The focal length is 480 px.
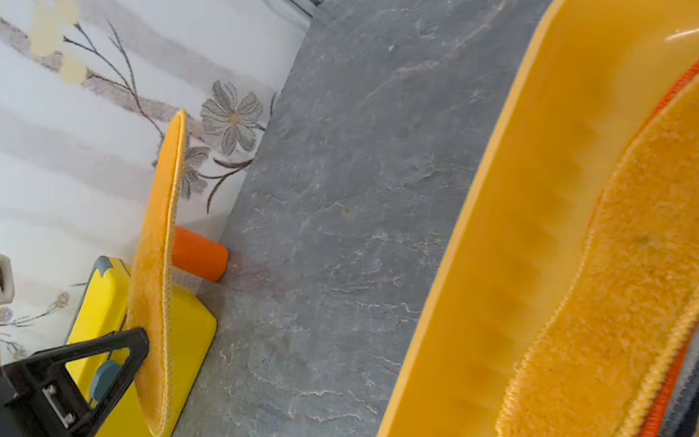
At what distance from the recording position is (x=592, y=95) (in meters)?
0.348

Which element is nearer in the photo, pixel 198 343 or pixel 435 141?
pixel 435 141

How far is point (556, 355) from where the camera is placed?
0.275 m

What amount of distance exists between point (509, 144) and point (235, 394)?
1.282ft

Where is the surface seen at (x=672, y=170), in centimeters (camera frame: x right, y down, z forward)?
(15.2, -1.9, 28.5)

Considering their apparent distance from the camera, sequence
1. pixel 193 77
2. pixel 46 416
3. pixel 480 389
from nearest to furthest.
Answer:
1. pixel 46 416
2. pixel 480 389
3. pixel 193 77

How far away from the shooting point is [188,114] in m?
0.752

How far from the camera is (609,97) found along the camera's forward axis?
1.145 feet

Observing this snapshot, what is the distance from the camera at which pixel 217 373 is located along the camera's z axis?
1.941ft

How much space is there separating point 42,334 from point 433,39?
65.5 centimetres

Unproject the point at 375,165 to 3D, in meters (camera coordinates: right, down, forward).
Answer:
(0.021, -0.047, 0.519)

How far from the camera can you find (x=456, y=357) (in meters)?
0.310

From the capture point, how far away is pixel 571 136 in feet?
1.128

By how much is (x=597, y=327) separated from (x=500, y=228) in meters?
0.076

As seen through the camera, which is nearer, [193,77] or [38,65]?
[38,65]

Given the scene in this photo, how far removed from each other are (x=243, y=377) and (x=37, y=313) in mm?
373

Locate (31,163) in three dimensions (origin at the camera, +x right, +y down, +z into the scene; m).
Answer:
(-0.453, -0.078, 0.623)

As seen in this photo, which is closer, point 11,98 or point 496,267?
point 496,267

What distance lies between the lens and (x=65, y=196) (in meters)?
0.657

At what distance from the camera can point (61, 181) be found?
652 mm

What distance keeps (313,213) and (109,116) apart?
1.178 ft

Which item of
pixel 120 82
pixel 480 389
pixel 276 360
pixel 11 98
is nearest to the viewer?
pixel 480 389

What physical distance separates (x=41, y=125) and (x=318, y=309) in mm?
473
